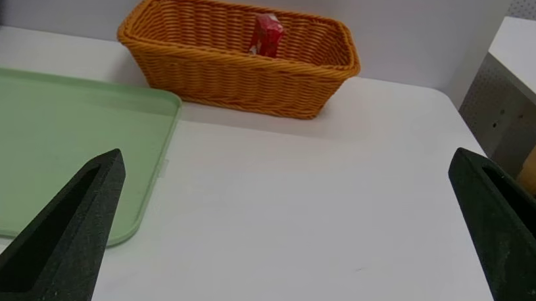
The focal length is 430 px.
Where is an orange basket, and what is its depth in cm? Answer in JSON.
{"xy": [252, 81], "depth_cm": 51.3}
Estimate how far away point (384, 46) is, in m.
0.665
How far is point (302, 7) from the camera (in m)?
0.634
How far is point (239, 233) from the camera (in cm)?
38.5
